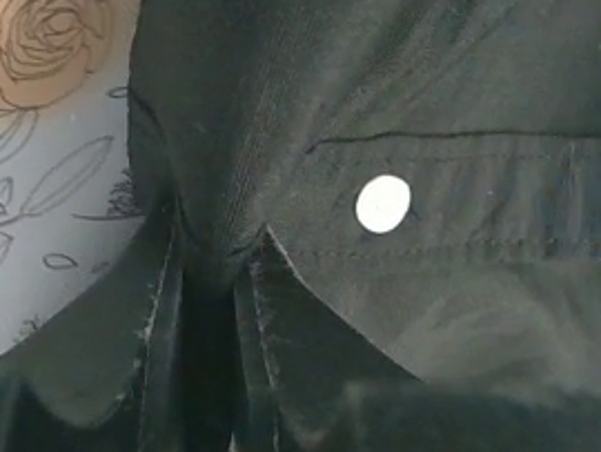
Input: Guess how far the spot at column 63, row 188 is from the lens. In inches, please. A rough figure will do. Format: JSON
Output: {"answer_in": 6}
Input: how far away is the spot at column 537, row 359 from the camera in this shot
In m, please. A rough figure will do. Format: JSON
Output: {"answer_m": 0.26}
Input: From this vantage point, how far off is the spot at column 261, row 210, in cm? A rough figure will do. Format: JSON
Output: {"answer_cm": 13}
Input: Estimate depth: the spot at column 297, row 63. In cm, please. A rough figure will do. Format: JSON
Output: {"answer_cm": 12}
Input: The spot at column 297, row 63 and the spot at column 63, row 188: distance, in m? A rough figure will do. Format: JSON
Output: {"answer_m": 0.06}
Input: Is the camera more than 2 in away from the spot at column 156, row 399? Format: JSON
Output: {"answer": true}
